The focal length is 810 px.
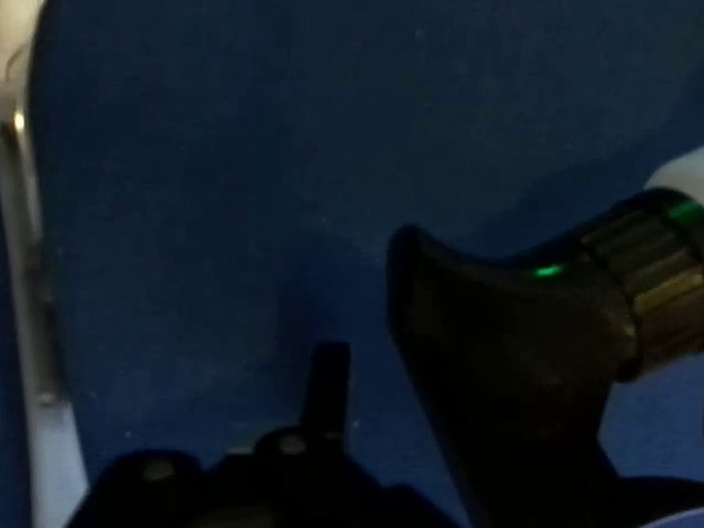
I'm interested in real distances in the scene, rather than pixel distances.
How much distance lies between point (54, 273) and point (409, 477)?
86 mm

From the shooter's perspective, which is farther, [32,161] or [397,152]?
[397,152]

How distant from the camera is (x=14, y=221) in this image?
0.136 metres

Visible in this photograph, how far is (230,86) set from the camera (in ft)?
0.482

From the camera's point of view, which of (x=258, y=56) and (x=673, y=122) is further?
(x=673, y=122)

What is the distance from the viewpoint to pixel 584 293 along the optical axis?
0.135 meters

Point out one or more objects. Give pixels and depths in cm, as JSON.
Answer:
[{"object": "spoon", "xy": [26, 240], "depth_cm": 13.7}]

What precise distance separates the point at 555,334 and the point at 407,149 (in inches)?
1.99

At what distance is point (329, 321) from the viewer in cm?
16.3

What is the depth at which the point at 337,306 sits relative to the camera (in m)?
0.163

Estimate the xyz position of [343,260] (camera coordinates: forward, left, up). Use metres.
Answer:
(0.161, 0.002, 0.001)

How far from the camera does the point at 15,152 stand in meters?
0.133

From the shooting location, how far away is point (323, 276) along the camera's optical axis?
16.0cm

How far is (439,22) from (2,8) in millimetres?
78

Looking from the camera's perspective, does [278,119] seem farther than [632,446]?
No

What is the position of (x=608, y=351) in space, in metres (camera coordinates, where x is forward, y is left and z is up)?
(0.134, -0.043, -0.015)

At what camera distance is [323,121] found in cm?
15.4
